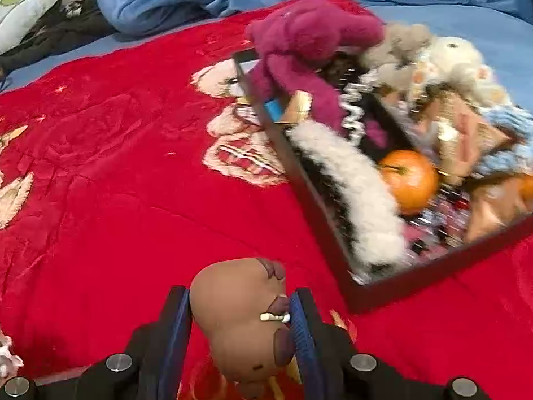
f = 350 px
Not the length, the width: how wide is the brown figurine?
1: 26 mm 2: 51 mm
1: 26 mm
Tell me the distance from the viewpoint to the orange @ x=411, y=177.
1: 356 mm 2: 180 mm
2: 180 mm
Compute the norm of the vector from the brown figurine @ x=239, y=299 to the orange @ x=411, y=177.
1: 197 mm 2: 131 mm
2: 131 mm
